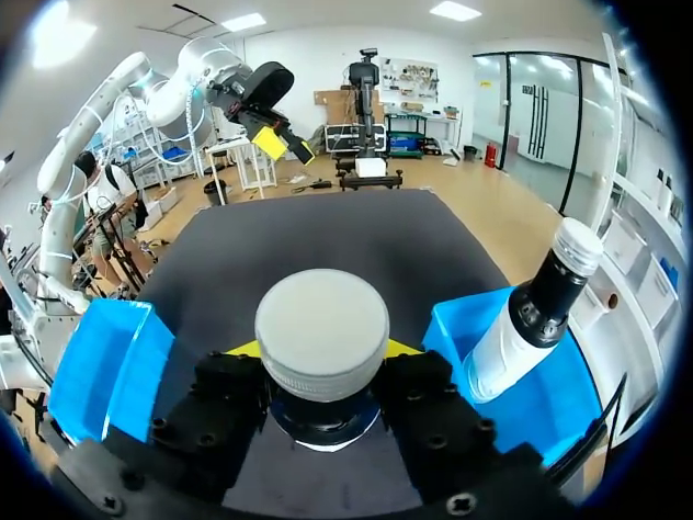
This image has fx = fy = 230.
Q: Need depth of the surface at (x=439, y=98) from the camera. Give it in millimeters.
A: 3355 mm
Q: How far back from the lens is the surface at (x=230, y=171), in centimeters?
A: 334.1 cm
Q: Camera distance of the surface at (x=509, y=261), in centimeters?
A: 150.5 cm
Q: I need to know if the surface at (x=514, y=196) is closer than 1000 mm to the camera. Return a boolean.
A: False
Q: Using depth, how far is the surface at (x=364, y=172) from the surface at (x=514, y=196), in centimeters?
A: 206.2 cm
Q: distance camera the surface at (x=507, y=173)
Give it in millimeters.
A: 3125 mm
